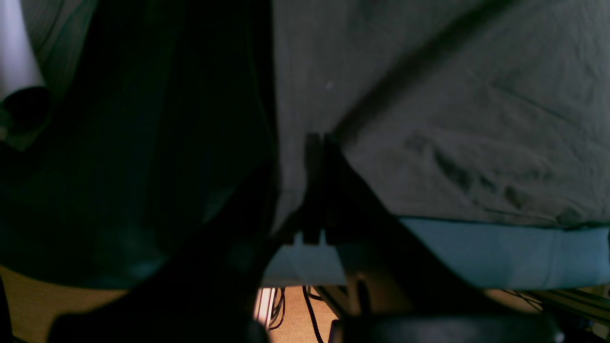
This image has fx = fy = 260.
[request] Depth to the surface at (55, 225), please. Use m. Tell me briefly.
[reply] About 0.106 metres from the camera.
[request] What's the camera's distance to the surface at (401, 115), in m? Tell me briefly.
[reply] Maybe 0.161 metres.
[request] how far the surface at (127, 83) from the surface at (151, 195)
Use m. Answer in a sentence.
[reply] I get 0.051 metres.
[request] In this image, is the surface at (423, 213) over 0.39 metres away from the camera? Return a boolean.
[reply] false
